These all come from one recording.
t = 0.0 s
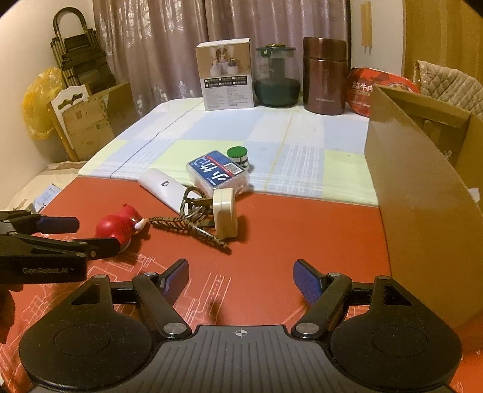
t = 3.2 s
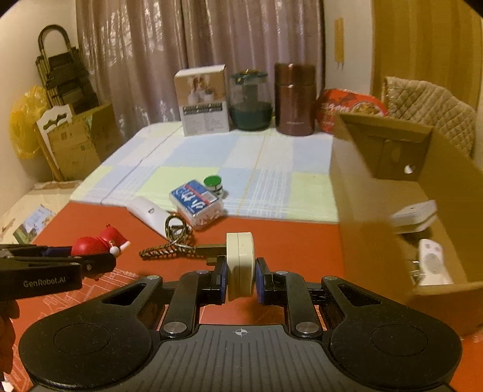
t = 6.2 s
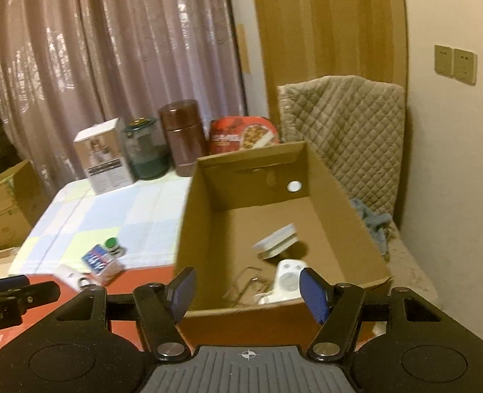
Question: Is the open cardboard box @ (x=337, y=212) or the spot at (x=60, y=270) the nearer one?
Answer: the open cardboard box @ (x=337, y=212)

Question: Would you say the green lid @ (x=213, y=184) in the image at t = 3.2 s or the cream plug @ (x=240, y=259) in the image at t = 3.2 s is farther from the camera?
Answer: the green lid

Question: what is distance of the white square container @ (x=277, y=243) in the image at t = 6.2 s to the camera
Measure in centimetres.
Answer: approximately 39.3 cm

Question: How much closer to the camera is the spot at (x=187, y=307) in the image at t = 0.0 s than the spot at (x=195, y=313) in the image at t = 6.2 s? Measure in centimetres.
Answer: 3.0 cm

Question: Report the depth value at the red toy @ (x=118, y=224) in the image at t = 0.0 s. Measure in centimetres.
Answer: approximately 22.4 cm

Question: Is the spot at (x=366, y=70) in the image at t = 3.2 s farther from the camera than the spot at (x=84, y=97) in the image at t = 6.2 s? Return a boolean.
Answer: false

